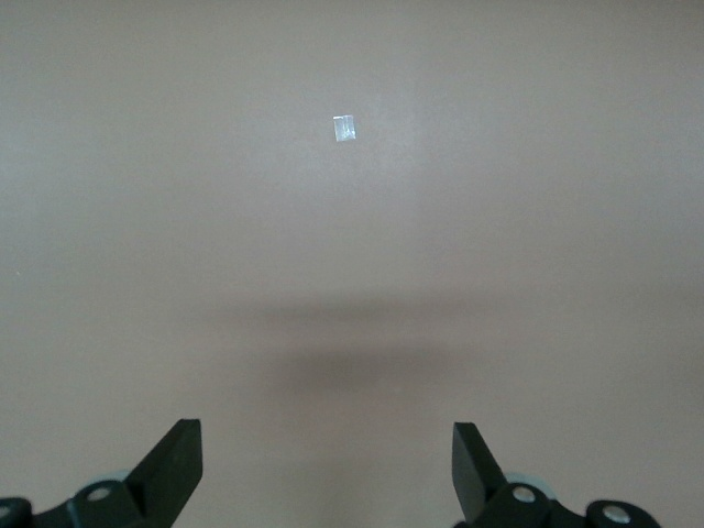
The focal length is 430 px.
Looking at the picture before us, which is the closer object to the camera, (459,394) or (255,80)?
(255,80)

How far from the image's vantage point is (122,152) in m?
0.538

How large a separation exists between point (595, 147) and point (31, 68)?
70.5 cm

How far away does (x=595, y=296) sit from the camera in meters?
0.553

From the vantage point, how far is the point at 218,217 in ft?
1.799

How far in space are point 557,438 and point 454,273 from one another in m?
0.276

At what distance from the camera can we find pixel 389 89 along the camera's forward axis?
518 millimetres

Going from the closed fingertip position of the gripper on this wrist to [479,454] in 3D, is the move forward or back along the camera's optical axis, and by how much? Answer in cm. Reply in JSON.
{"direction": "back", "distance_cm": 4.0}

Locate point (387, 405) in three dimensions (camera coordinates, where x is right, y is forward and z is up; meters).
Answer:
(0.044, 0.584, -0.187)

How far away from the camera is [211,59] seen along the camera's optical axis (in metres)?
0.517

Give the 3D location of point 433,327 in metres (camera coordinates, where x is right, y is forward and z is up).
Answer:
(0.104, 0.565, -0.077)

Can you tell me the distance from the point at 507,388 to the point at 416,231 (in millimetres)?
249

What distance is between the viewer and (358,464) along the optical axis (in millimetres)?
600

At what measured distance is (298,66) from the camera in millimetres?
517

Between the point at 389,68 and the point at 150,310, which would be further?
the point at 150,310

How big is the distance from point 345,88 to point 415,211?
0.568 ft

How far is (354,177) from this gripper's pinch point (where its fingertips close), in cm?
41.2

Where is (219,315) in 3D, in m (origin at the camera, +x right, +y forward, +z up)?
(-0.182, 0.569, -0.062)

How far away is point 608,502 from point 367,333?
472 mm

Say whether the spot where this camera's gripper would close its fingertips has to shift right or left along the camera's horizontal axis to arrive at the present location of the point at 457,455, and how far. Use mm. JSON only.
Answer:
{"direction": "right", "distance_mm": 44}

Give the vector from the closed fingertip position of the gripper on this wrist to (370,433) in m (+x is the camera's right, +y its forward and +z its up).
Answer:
(0.031, 0.427, -0.168)

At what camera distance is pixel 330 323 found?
0.568 meters

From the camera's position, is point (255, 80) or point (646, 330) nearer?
point (255, 80)

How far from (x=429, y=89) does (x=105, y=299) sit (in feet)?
1.650

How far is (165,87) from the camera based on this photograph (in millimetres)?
524
